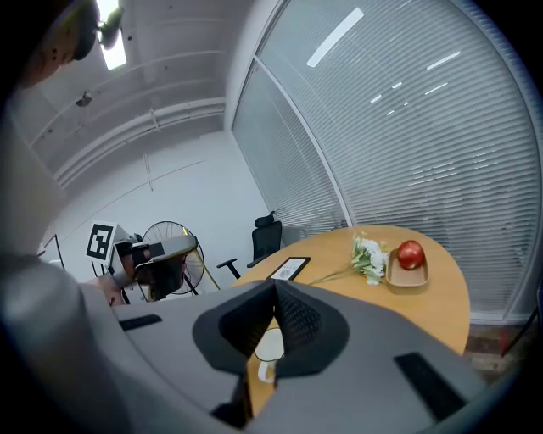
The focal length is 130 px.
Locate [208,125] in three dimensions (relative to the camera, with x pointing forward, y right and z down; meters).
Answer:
(1.680, -1.057, -1.506)

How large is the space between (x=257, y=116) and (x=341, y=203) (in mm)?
1128

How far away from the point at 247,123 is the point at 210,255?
168.2 cm

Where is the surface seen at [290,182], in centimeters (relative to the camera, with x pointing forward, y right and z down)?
(114.2, 15.8, -32.0)

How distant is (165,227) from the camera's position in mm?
1044

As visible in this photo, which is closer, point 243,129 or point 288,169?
point 288,169

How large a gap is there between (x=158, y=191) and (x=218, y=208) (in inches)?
35.66

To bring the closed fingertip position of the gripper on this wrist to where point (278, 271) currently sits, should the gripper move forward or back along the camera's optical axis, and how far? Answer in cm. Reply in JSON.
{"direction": "forward", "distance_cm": 52.3}

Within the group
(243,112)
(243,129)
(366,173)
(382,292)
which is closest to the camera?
(382,292)

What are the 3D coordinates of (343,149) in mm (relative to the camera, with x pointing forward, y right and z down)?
(618, 392, -382)

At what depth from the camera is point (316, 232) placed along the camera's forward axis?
1125mm

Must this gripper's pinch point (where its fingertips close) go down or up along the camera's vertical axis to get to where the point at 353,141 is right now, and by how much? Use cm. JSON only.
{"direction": "up", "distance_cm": 45.0}

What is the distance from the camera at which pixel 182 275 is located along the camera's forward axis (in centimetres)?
19.7

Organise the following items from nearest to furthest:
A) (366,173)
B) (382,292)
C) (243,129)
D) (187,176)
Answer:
1. (382,292)
2. (366,173)
3. (243,129)
4. (187,176)

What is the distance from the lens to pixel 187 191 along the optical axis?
151.3cm

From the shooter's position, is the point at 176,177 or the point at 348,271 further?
the point at 176,177

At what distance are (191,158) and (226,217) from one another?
1.036 meters

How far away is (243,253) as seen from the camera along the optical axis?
165.7 centimetres

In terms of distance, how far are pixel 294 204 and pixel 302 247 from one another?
0.527 meters

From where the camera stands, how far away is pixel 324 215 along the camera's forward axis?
3.172ft

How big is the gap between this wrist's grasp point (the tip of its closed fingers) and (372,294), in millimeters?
357

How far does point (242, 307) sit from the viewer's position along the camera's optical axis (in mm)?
62

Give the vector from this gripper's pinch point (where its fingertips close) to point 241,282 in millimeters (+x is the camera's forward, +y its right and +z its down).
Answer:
(583, -180, 329)

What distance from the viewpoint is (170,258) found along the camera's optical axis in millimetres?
163

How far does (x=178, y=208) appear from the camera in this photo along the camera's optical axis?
4.794 feet

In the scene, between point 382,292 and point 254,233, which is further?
point 254,233

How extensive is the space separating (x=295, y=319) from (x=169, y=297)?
81.37 inches
